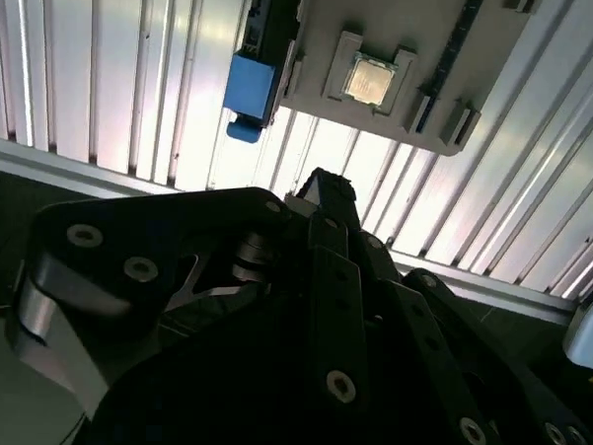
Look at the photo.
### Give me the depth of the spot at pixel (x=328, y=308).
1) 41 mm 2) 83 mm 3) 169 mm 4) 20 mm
2

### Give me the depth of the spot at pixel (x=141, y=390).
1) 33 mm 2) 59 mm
2

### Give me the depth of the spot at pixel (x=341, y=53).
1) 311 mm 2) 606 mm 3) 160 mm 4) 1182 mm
1

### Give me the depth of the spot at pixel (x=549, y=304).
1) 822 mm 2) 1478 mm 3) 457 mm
3

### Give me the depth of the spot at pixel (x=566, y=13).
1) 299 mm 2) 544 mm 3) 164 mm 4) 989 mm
1

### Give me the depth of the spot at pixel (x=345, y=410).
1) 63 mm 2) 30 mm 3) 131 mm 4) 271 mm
1

